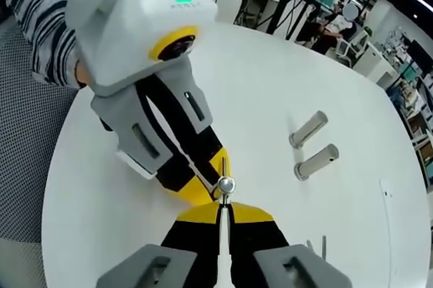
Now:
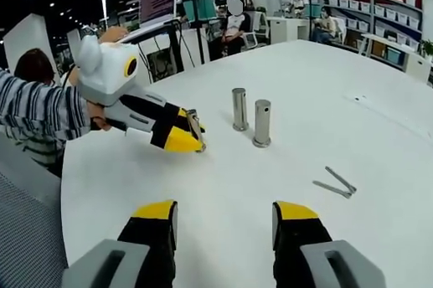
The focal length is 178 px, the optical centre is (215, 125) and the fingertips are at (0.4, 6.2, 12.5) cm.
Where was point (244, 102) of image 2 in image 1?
[317, 129]
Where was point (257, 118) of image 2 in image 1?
[317, 155]
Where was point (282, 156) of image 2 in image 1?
[308, 199]
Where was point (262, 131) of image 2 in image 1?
[310, 168]
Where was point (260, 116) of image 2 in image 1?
[320, 157]
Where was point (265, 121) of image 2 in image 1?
[320, 165]
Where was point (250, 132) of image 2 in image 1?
[299, 156]
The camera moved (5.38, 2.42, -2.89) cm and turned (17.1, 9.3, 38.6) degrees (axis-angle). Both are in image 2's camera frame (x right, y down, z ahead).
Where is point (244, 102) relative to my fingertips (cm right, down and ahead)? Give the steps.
In image 1: (317, 129)
Lens distortion: too large to triangulate
Depth by eye: about 25.2 cm
Right of the camera = (x - centre x) * depth / focal length = (244 - 215) * 25.2 / 178 = 4.1 cm
Down from the camera = (y - centre y) * depth / focal length = (102 - 125) * 25.2 / 178 = -3.3 cm
From the fingertips = (right, down, depth) - fingertips = (4.1, -3.3, 25.2) - (0.4, 6.2, 12.5) = (3.7, -9.5, 12.7) cm
Between the fingers? no
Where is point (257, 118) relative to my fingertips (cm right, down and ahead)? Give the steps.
In image 1: (317, 155)
Lens distortion: too large to triangulate
Depth by eye: about 22.4 cm
Right of the camera = (x - centre x) * depth / focal length = (257 - 215) * 22.4 / 178 = 5.3 cm
Down from the camera = (y - centre y) * depth / focal length = (118 - 125) * 22.4 / 178 = -0.9 cm
From the fingertips = (right, down, depth) - fingertips = (5.3, -0.9, 22.4) - (0.4, 6.2, 12.5) = (4.9, -7.1, 9.9) cm
Between the fingers? no
